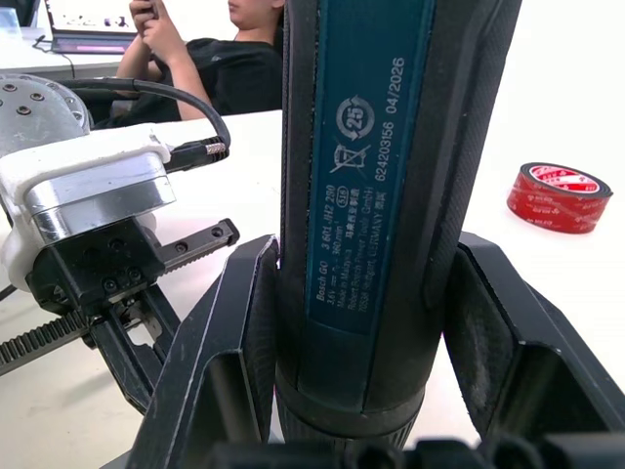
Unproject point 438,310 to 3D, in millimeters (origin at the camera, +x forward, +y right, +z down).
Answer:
(75, 25, 16)

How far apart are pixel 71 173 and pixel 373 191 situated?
9.3 cm

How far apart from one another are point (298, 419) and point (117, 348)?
86 millimetres

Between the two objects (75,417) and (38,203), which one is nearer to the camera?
(38,203)

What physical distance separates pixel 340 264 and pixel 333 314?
0.036ft

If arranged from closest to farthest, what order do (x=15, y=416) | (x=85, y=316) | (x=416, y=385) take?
1. (x=416, y=385)
2. (x=85, y=316)
3. (x=15, y=416)

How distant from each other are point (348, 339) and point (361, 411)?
0.02 metres

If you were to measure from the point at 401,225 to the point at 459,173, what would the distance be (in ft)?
0.04

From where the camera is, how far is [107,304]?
143mm

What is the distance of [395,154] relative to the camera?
0.195ft

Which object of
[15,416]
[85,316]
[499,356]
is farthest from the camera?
[15,416]

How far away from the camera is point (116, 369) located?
137mm

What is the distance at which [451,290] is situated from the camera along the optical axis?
0.250ft

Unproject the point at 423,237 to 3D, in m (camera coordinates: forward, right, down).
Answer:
(0.065, 0.019, 0.001)

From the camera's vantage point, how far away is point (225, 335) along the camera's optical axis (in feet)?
0.20

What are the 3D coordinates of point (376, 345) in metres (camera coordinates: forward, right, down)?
(0.073, 0.013, 0.022)

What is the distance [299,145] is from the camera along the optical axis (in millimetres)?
64

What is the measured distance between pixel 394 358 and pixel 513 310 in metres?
0.03

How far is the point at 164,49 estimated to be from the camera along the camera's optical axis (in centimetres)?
86.0

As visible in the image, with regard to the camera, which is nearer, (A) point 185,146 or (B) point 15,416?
(A) point 185,146

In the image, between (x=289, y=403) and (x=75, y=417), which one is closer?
(x=289, y=403)

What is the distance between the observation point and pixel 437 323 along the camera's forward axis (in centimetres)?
7.7

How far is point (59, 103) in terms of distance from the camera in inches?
6.38
